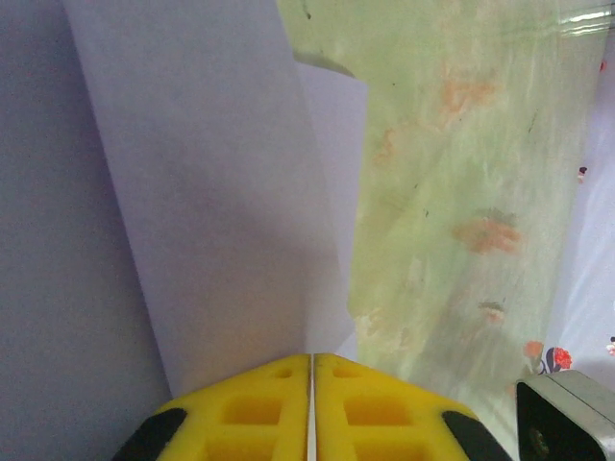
The depth at the surface at (446, 185) is 161 mm.
In camera coordinates, the surface at (333, 152) has a depth of 93 mm.
Of the surface at (198, 76) and the surface at (496, 116), nearest the camera position is the surface at (198, 76).
The distance between the lens and the surface at (216, 151) is 68 mm.
